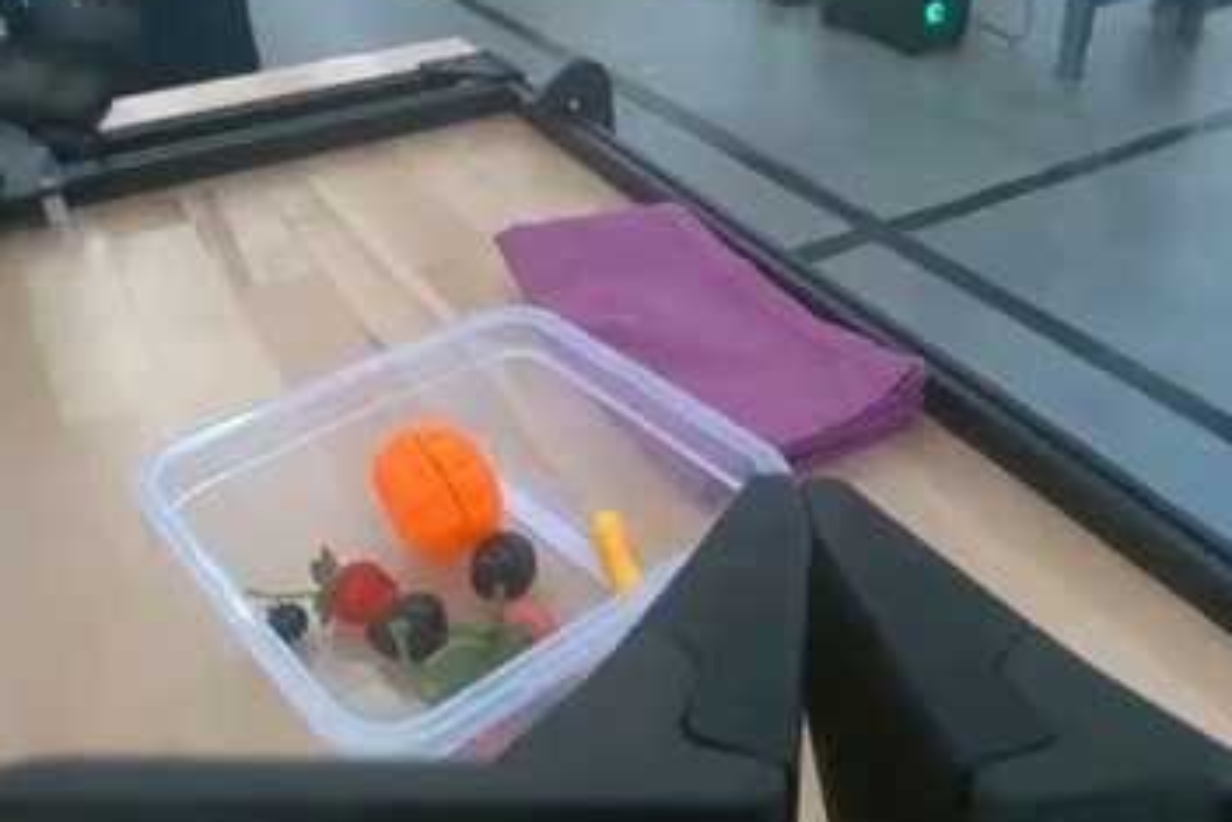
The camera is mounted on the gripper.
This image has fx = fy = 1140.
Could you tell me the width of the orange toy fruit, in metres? 0.039 m
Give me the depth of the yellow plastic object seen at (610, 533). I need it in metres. 0.433 m
